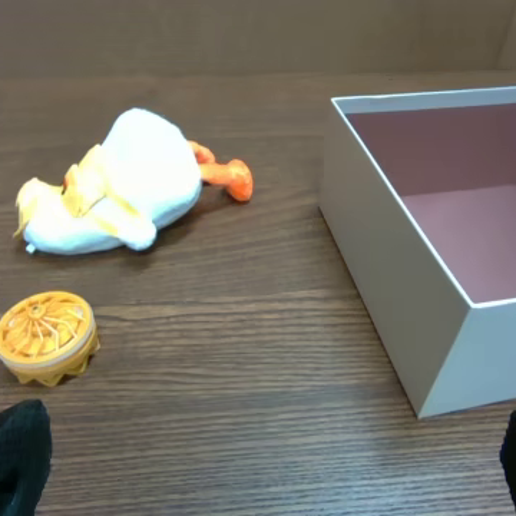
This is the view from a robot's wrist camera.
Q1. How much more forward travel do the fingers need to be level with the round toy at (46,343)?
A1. 5.1 inches

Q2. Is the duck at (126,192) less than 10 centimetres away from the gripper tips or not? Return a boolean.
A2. false

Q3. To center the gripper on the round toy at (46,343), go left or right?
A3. left

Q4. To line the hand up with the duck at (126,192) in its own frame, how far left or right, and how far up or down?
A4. left 3.9 inches; down 0.8 inches

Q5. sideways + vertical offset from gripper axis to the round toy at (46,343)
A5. left 4.8 inches; down 2.9 inches

